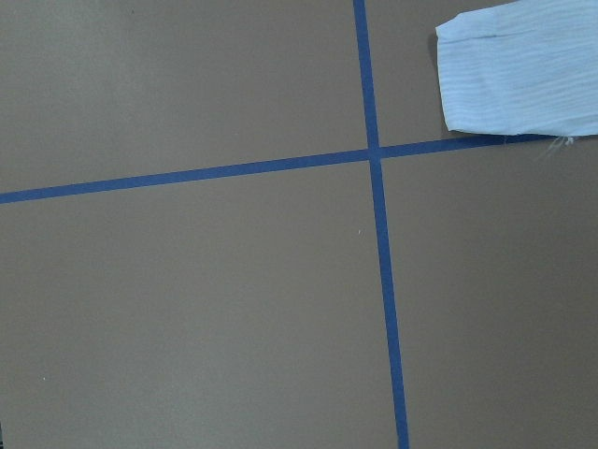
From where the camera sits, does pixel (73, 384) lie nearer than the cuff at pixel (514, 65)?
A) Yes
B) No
B) No
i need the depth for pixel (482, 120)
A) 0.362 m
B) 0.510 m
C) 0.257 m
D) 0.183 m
A) 0.362 m
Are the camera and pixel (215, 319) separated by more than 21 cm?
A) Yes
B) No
A) Yes
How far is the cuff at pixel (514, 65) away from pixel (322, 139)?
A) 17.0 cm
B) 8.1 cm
A) 17.0 cm
